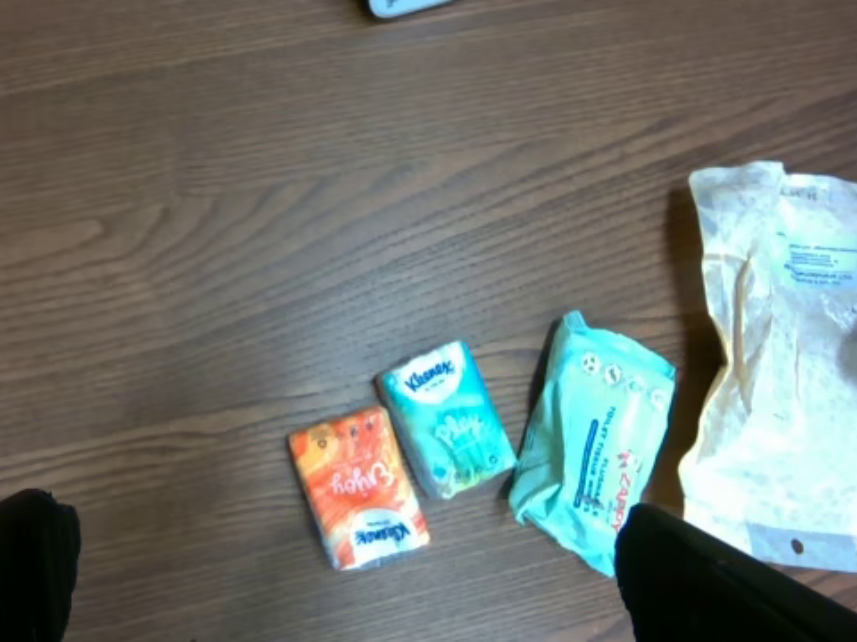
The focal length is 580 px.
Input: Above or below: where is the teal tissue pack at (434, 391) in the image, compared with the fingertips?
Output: Above.
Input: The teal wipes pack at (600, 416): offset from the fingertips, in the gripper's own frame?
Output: 14.0 cm to the right; 11.3 cm down; 19.0 cm forward.
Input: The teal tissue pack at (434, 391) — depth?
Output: 30.3 cm.
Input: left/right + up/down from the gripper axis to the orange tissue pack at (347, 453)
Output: 0.2 cm to the right; 11.6 cm down.
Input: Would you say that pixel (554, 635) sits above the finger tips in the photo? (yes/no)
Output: No.
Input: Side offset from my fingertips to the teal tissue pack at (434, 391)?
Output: 4.7 cm to the right.
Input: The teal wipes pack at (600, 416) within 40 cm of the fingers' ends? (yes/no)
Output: Yes.
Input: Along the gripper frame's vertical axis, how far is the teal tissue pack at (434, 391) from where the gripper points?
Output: 9.3 cm down.
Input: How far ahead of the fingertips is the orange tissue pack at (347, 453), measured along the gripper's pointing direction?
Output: 16.3 cm.
